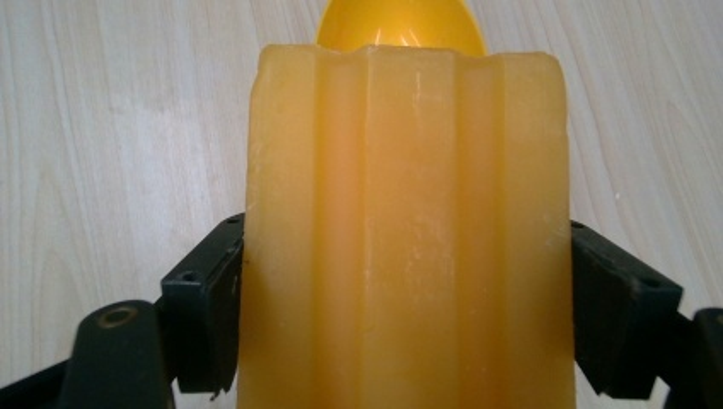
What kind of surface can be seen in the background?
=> It is a pale surface with a wood-grain look.
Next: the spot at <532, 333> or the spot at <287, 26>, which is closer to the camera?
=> The spot at <532, 333>
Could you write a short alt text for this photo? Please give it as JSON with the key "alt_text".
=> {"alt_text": "A ridged orange block held between two black gripper fingers above a pale wood-grain surface, with a rounded yellow object behind it."}
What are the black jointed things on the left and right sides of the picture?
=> They look like the fingers of a gripper.
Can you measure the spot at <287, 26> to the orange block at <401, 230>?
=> 184mm
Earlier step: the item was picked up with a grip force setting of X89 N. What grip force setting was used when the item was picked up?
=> The grip force setting was X89 N.
